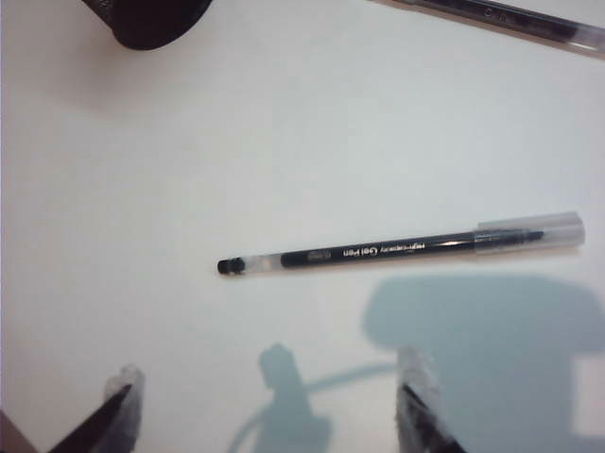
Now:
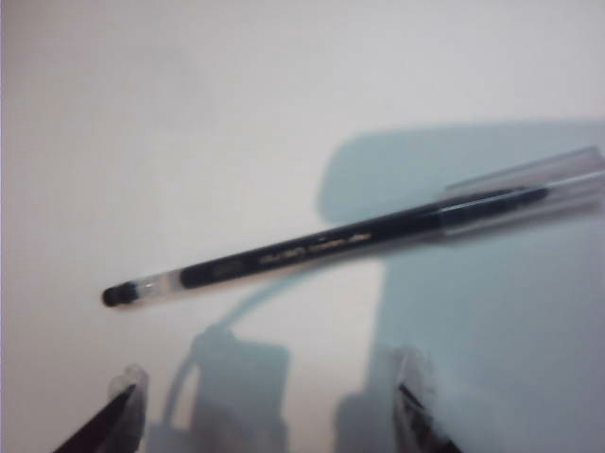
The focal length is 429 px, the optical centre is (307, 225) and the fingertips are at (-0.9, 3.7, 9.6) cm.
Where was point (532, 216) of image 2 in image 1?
[533, 248]
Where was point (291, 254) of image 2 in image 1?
[367, 251]
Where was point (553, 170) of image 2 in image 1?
[549, 221]
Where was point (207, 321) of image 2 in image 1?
[294, 294]
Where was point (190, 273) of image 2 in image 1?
[289, 256]
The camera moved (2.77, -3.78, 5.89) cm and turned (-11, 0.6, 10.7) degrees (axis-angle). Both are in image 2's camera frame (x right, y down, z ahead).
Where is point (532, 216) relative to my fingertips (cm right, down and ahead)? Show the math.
In image 1: (533, 248)
Lens distortion: small
With the camera's turn undone = (533, 248) rotated by (11, -0.6, -10.7) degrees = (524, 123)
Disparity in y = 123 − 216 = -93 px
Pixels from centre = 123 − 225 = -102 px
Depth = (focal length × move down − pixels from centre × move ahead) / disparity = (429 × (-3.78) − (-102) × 5.89) / (-93) = (-1621.62 − (-600.78)) / (-93) = -1020.84 / (-93) = 11.0 cm
Right of the camera = (x − centre x) × depth / focal length = (532 − 307) × 11.0 / 429 = 5.8 cm
Down from the camera = (y − centre y) × depth / focal length = (216 − 225) × 11.0 / 429 = -0.2 cm
Offset = (right, down, depth) − fingertips = (5.8, -0.2, 11.0) − (-0.9, 3.7, 9.6) = (6.7, -3.9, 1.4) cm
Between the fingers? no
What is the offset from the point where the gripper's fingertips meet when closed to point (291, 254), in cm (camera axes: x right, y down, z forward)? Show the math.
In image 1: (367, 251)
Lens distortion: small
With the camera's turn undone = (367, 251) rotated by (11, -0.6, -10.7) degrees = (359, 157)
Disparity in y = 157 − 254 = -97 px
Pixels from centre = 157 − 225 = -68 px
Depth = (focal length × move down − pixels from centre × move ahead) / disparity = (429 × (-3.78) − (-68) × 5.89) / (-97) = (-1621.62 − (-400.52)) / (-97) = -1221.1 / (-97) = 12.6 cm
Right of the camera = (x − centre x) × depth / focal length = (291 − 307) × 12.6 / 429 = -0.5 cm
Down from the camera = (y − centre y) × depth / focal length = (254 − 225) × 12.6 / 429 = 0.9 cm
Offset = (right, down, depth) − fingertips = (-0.5, 0.9, 12.6) − (-0.9, 3.7, 9.6) = (0.4, -2.8, 3.0) cm
Between the fingers? no
